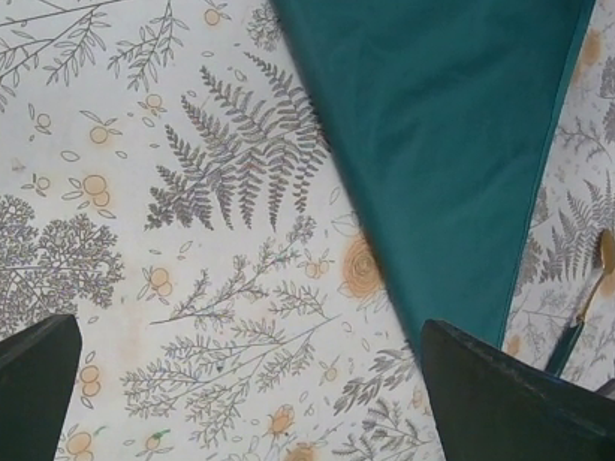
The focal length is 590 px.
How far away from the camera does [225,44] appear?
1.037 ft

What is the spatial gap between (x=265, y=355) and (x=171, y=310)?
2.92 inches

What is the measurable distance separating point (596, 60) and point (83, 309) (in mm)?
505

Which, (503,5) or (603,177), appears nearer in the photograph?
(503,5)

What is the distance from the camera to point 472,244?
0.474m

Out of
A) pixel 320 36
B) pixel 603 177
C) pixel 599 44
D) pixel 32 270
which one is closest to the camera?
pixel 32 270

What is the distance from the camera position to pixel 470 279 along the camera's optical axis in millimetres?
478

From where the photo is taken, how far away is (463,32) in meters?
0.436

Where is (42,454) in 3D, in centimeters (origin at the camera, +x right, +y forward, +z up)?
(-5.7, 11.9, -4.8)

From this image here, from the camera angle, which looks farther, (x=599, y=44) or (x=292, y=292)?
(x=599, y=44)

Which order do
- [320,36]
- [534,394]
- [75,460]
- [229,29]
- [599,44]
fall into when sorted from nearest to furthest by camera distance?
[534,394] < [75,460] < [229,29] < [320,36] < [599,44]

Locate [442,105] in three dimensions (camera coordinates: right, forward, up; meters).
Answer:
(0.094, 0.430, 0.088)

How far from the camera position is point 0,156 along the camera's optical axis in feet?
0.818

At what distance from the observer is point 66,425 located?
0.282 metres

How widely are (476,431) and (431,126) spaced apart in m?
0.334

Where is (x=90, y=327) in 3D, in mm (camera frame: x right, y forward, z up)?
(-109, 285, -48)

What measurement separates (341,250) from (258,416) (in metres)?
0.119

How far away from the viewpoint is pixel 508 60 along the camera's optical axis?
0.473 m

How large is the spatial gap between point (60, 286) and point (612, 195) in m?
0.551

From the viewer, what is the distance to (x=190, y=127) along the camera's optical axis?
1.011ft

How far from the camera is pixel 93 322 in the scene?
285mm

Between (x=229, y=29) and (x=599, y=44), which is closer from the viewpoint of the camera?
(x=229, y=29)

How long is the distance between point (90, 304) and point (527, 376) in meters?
0.232
